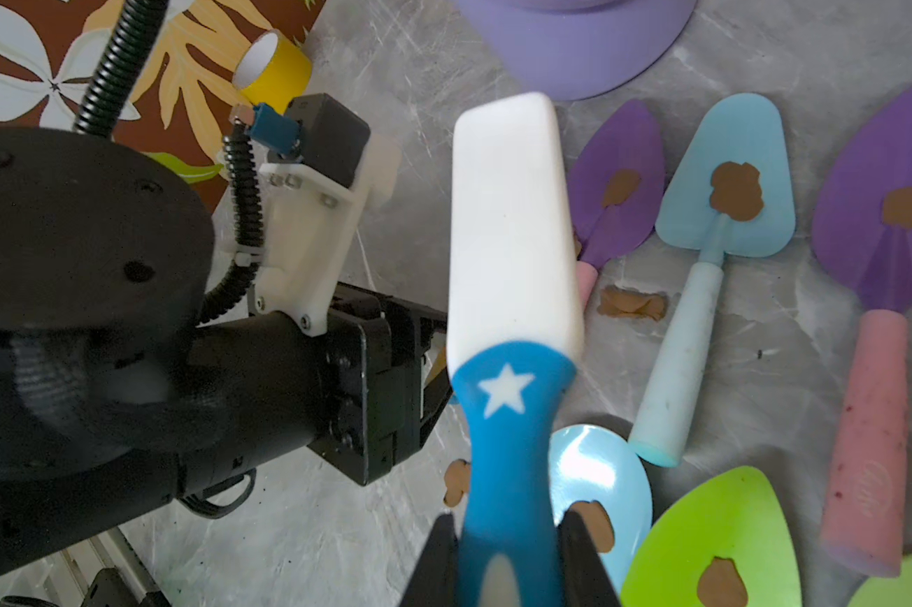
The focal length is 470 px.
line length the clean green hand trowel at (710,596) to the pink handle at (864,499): 7.9 cm
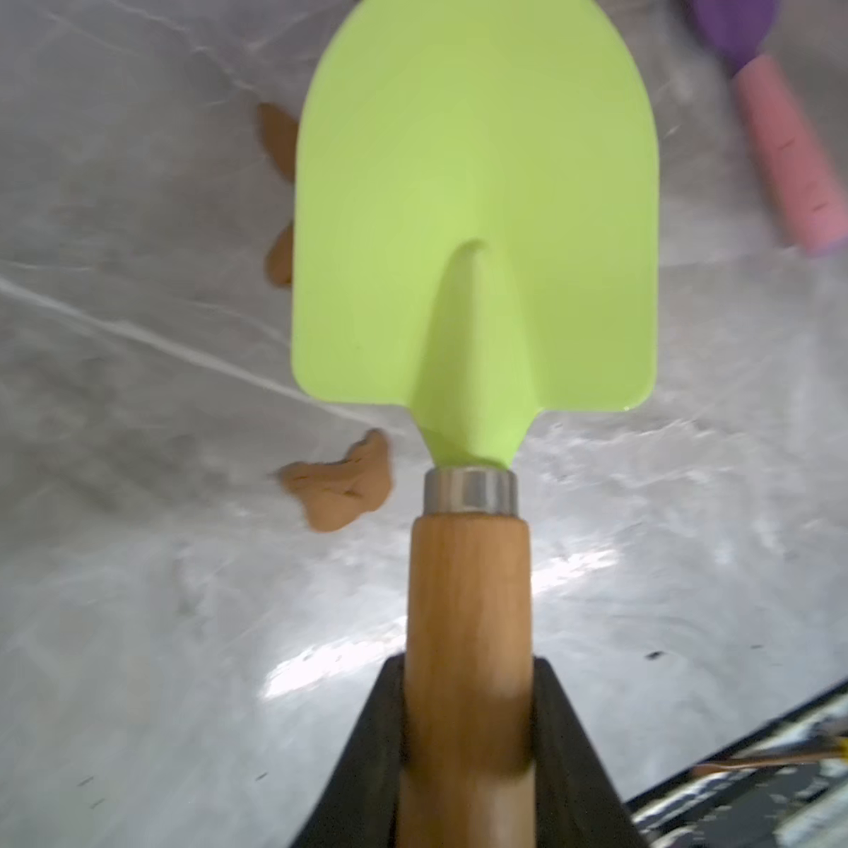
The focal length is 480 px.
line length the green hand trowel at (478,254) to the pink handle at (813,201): 23.5 cm
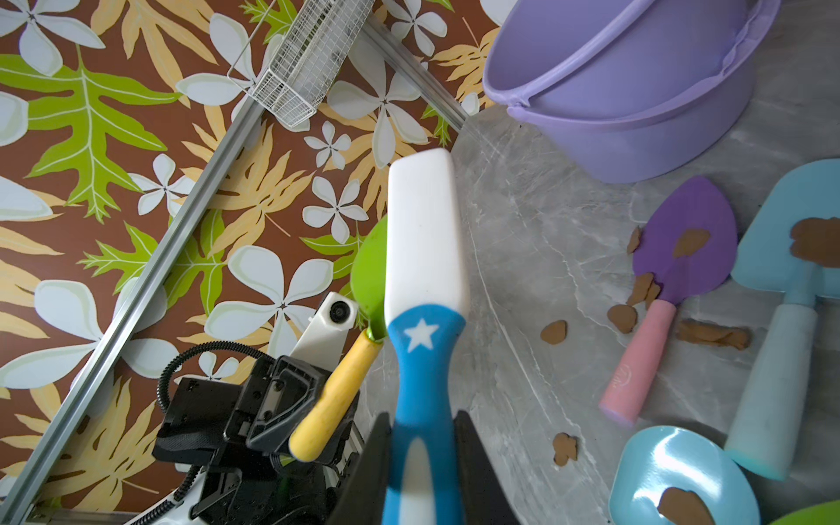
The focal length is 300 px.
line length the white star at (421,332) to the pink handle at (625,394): 21.5 cm
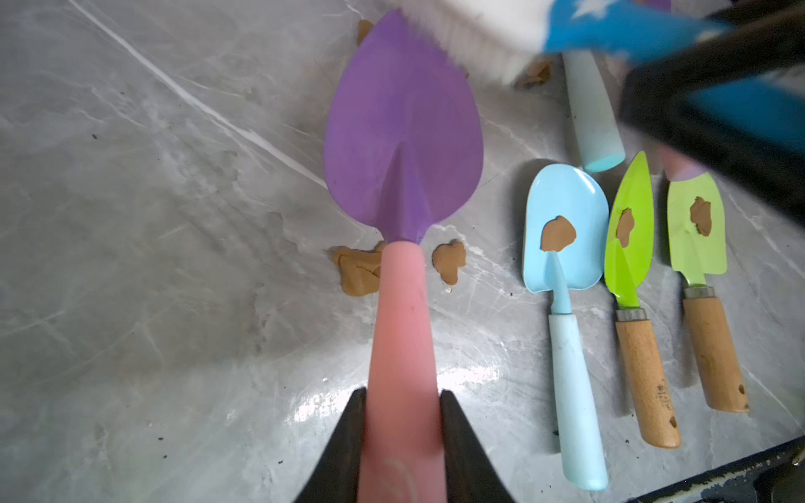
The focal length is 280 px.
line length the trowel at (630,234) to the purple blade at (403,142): 21.7 cm
